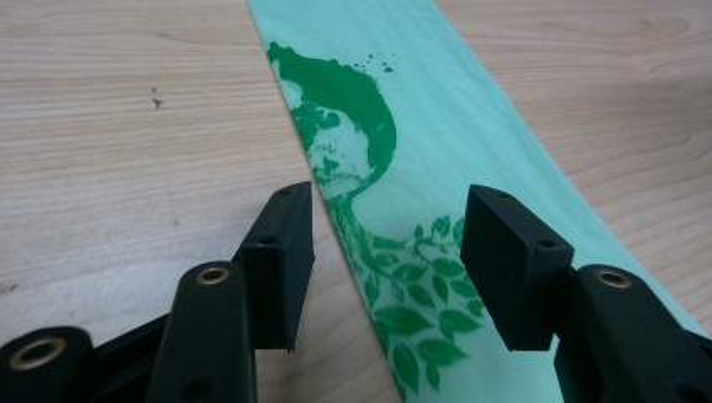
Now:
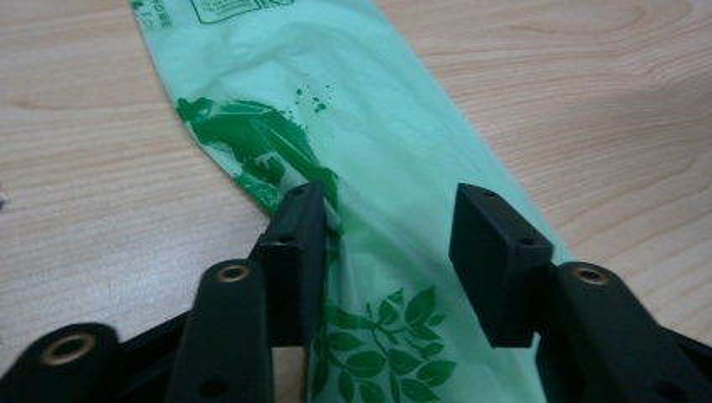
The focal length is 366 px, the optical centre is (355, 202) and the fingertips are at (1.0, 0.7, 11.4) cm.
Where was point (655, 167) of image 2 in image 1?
[659, 138]
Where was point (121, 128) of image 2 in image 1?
[240, 61]
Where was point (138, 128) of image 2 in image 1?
[253, 62]
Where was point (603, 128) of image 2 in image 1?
[617, 106]
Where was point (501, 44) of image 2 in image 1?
[533, 35]
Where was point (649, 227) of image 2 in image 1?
[653, 179]
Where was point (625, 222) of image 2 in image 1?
[635, 173]
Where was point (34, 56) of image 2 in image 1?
[168, 1]
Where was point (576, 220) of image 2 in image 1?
[597, 167]
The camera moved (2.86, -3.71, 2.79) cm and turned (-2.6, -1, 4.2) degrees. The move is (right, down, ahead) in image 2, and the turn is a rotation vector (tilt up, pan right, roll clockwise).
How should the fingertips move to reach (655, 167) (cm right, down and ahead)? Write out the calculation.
In image 1: (659, 138)
Lens distortion: small
With the camera's turn undone = (659, 138) rotated by (2.6, 1, -4.2) degrees = (667, 97)
Parallax in y = 97 - 167 = -70 px
Pixels from centre = 97 - 202 = -105 px
Depth = (focal length * move down - pixels from centre * move ahead) / parallax = (366 * (-3.71) - (-105) * 2.79) / (-70) = (-1357.86 - (-292.95)) / (-70) = -1064.91 / (-70) = 15.2 cm
Right of the camera ≈ 12.6 cm
Down from the camera ≈ -1.5 cm
From the fingertips = (right, down, depth) - fingertips = (12.6, -1.5, 15.2) - (1.0, 0.7, 11.4) = (11.6, -2.2, 3.8) cm
Between the fingers? no
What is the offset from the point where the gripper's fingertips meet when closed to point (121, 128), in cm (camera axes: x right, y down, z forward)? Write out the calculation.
In image 1: (240, 61)
Lens distortion: small
With the camera's turn undone = (240, 61) rotated by (2.6, 1, -4.2) degrees = (234, 51)
Parallax in x = 234 - 121 = 113 px
Pixels from centre = 234 - 355 = -121 px
Depth = (focal length * move right - pixels from centre * move ahead) / parallax = (366 * 2.86 - (-121) * 2.79) / 113 = (1046.76 - (-337.59)) / 113 = 1384.35 / 113 = 12.3 cm
Right of the camera = (x - centre x) * depth / focal length = (121 - 355) * 12.3 / 366 = -7.9 cm
Down from the camera = (y - centre y) * depth / focal length = (128 - 202) * 12.3 / 366 = -2.5 cm
From the fingertips = (right, down, depth) - fingertips = (-7.9, -2.5, 12.3) - (1.0, 0.7, 11.4) = (-8.9, -3.2, 0.9) cm
Between the fingers? no
